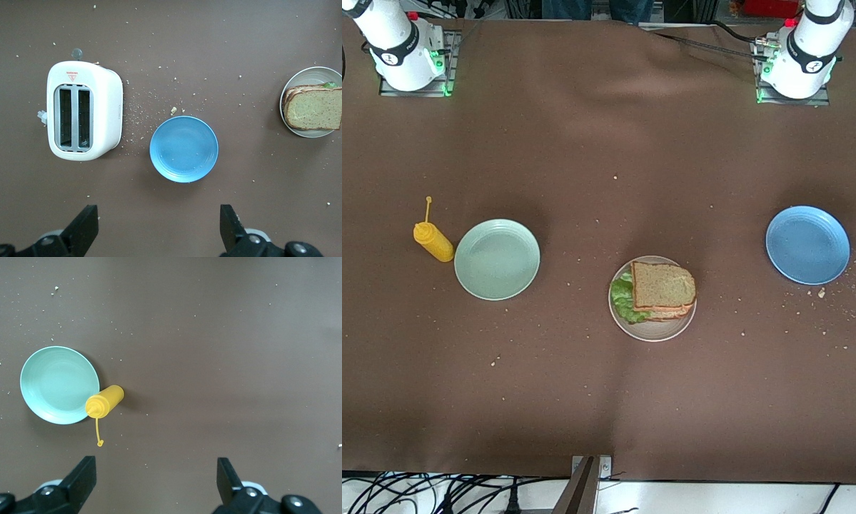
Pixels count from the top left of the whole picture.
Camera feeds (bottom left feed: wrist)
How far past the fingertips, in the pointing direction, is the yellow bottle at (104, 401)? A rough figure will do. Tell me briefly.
Looks like 24 cm.
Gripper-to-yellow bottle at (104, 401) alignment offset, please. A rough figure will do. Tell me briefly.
12 cm to the left and 0 cm up.
